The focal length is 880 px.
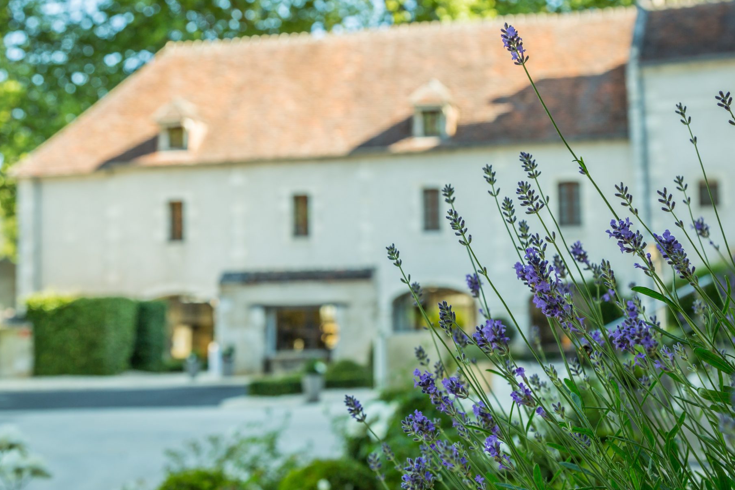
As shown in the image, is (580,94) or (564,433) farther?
(580,94)

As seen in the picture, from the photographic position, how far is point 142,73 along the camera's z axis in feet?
77.2

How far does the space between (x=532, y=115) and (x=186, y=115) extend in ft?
27.1

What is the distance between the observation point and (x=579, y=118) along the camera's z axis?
1920 cm

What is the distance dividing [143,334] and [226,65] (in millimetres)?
7284

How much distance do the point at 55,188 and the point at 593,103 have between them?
13.5 m

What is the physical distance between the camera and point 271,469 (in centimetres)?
503

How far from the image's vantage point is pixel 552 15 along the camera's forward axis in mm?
22443

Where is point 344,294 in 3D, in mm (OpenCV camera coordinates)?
(-507, 1128, 20242)

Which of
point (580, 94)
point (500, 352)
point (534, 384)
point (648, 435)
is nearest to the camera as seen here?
point (648, 435)

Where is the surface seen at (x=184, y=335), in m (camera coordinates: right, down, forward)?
(-4.77, 2.35, 23.60)

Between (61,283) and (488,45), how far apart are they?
1228cm

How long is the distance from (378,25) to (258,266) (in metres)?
8.21

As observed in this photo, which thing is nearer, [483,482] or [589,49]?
[483,482]

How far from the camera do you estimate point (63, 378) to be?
20666 millimetres

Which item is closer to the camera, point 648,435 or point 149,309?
point 648,435

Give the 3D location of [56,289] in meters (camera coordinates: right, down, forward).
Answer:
(-7.85, 1.11, 22.94)

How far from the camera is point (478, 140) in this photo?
1954cm

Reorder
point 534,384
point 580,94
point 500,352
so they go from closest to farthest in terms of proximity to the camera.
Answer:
point 500,352 < point 534,384 < point 580,94

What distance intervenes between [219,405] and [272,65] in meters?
11.2

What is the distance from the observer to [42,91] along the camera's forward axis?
954 inches

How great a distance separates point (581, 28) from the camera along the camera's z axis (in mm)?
20763

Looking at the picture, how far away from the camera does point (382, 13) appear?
24771mm
